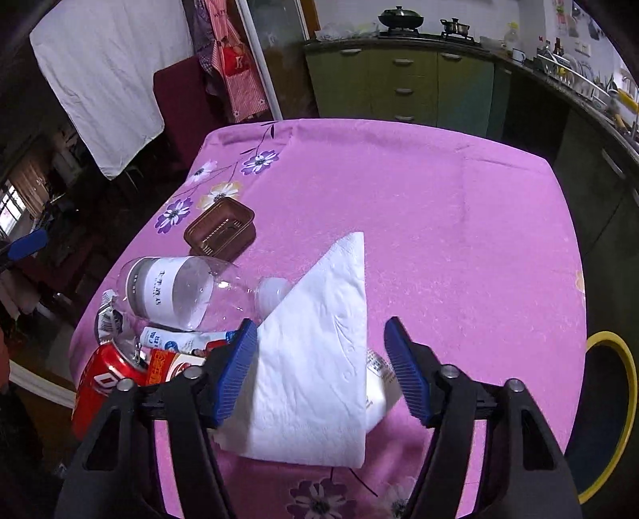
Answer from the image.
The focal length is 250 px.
In three-dimensional space, how far apart are pixel (441, 245) and pixel (132, 244) (metres)?
=> About 0.419 m.
Does pixel (386, 271) appear closer to the camera than pixel (132, 244) in this picture?
=> yes
need distance pixel (383, 298) to pixel (377, 406)
Answer in metres.
=> Best guess: 0.097 m.
depth of pixel (377, 406)
Answer in metres.
=> Approximately 0.104 m.
Please give distance of pixel (380, 294) from pixel (253, 458). Answer in metres.
=> It comes to 0.149 m.
depth from camera for pixel (383, 298)
Answer in metres.
=> It's 0.187 m away.
Let me know the depth of pixel (253, 458). Answer in metres.
=> I'd estimate 0.105 m.
depth from camera for pixel (441, 245)
Answer in metres.
=> Approximately 0.202 m.
